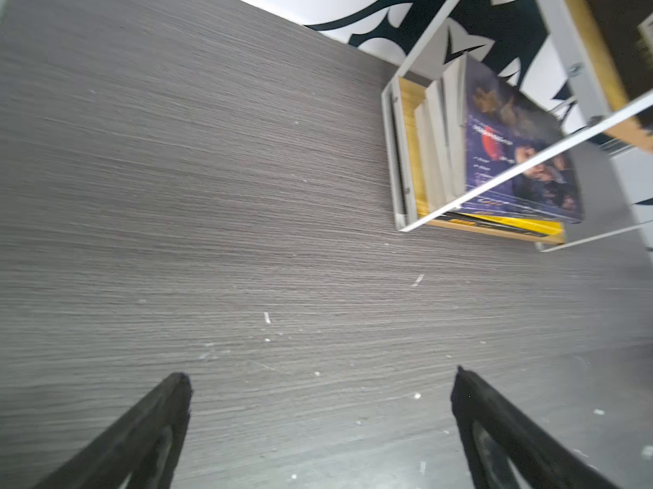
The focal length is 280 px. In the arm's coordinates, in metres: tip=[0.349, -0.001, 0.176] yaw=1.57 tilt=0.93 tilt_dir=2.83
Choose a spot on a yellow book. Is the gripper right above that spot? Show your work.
Yellow book: pixel (545, 228)
Where the gripper would land: (244, 371)
Offset right in the picture ≈ 0.367 m
Offset up in the picture ≈ 0.158 m
Picture right, in the arm's axes = (cos(yaw), sin(yaw)) = (cos(1.57), sin(1.57)) = (0.001, 1.000)
Picture up, in the arm's axes = (-sin(yaw), cos(yaw)) = (-1.000, 0.001)
Move = offset right · picture right + offset up · picture up = 0.367 · (0.001, 1.000) + 0.158 · (-1.000, 0.001) = (-0.158, 0.367) m
Goal = tip + move = (0.349, -0.001) + (-0.158, 0.367) = (0.191, 0.366) m
Distance to move = √((-0.158)² + 0.367²) = 0.400 m
Lined up (within 0.02 m)? 0.400 ≥ 0.02, so no
